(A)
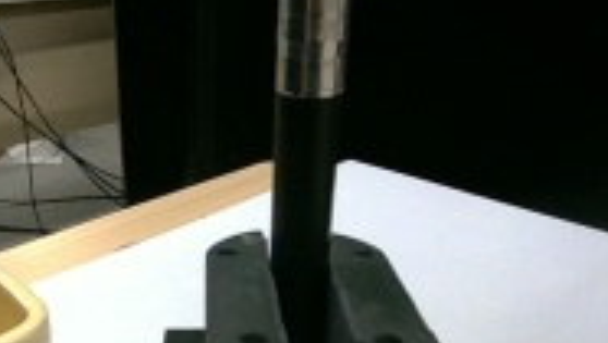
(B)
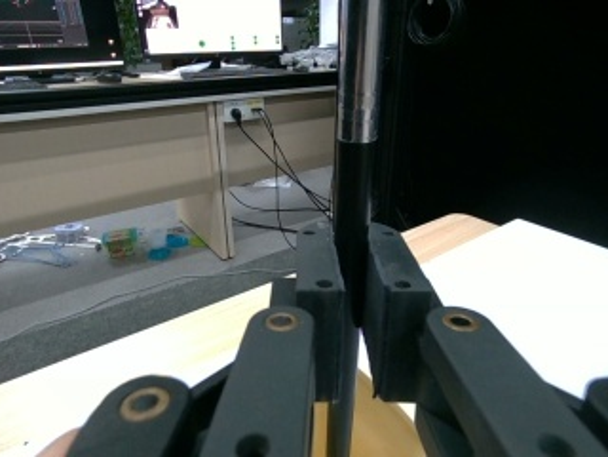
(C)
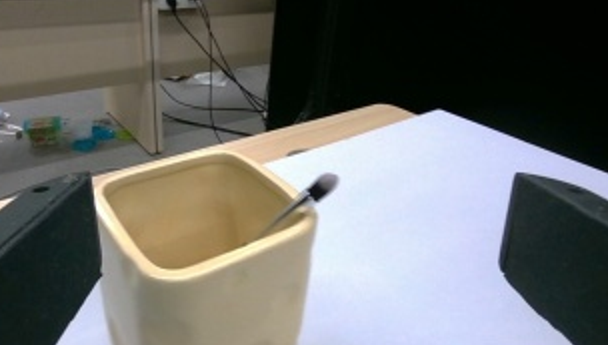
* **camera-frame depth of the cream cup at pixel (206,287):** 15.2 cm
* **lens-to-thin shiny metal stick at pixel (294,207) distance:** 19.7 cm
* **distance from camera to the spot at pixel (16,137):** 179.9 cm
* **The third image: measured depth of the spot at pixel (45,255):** 6.9 cm
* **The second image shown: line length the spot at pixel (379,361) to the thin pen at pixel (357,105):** 5.3 cm
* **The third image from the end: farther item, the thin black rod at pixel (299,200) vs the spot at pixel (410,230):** The spot at pixel (410,230)
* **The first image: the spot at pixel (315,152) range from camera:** 9.0 cm
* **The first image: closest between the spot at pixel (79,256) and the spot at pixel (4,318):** The spot at pixel (4,318)
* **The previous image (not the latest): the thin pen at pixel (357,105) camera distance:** 8.7 cm
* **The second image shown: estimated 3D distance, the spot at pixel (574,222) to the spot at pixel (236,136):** 116.5 cm
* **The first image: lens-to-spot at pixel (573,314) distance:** 44.3 cm
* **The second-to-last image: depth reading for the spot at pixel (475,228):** 58.7 cm
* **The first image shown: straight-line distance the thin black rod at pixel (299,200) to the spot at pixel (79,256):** 46.2 cm
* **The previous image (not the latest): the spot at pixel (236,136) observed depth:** 161.1 cm
